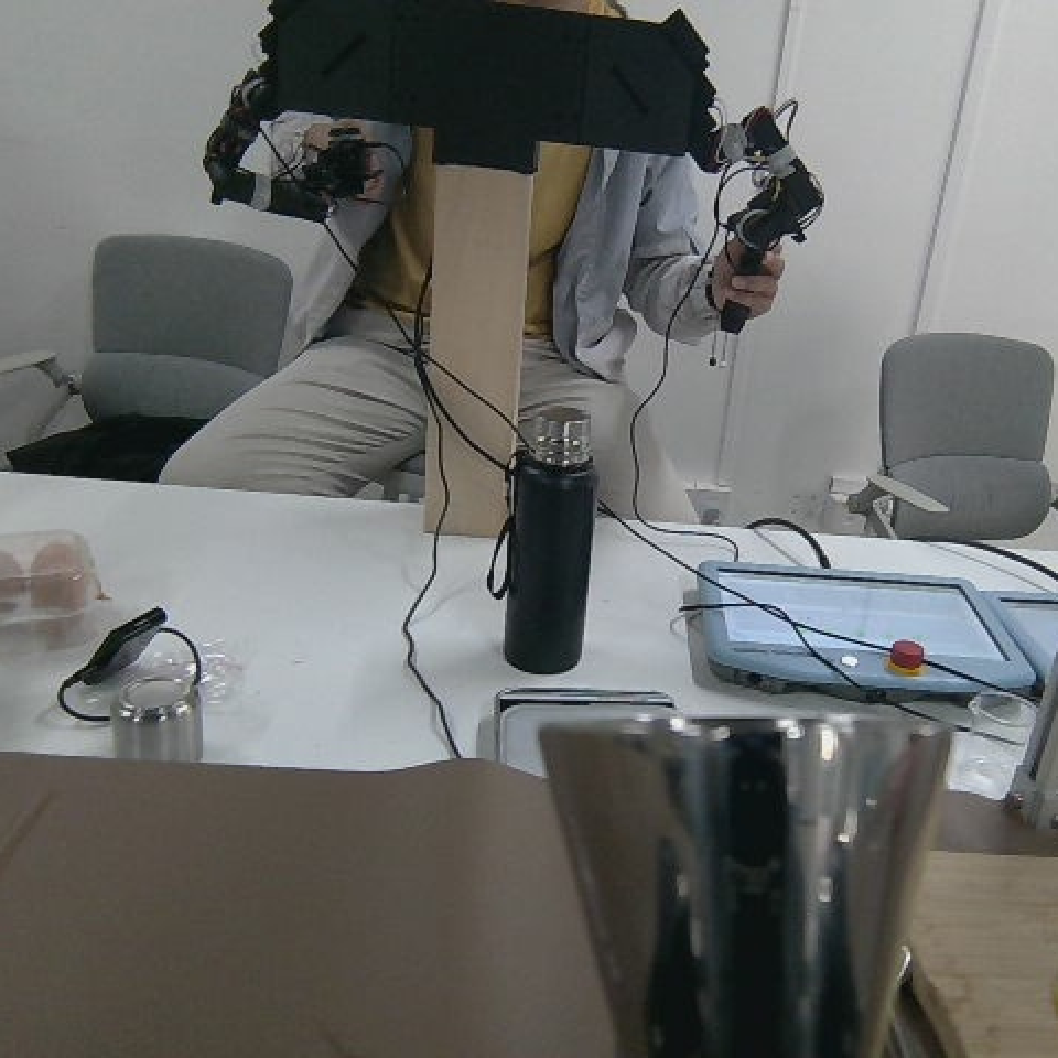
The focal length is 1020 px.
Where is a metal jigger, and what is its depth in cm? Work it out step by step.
Location: (748, 854)
Endpoints: (580, 887), (915, 887)
Size in pixels = 915 - 580 = 335 px
True size ≈ 4.6 cm
Depth = focal length × true size / size in pixels = 1020 × 4.6 / 335 = 14.0 cm
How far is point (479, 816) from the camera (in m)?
0.539
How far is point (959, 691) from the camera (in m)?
0.896
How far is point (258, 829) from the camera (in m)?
0.518
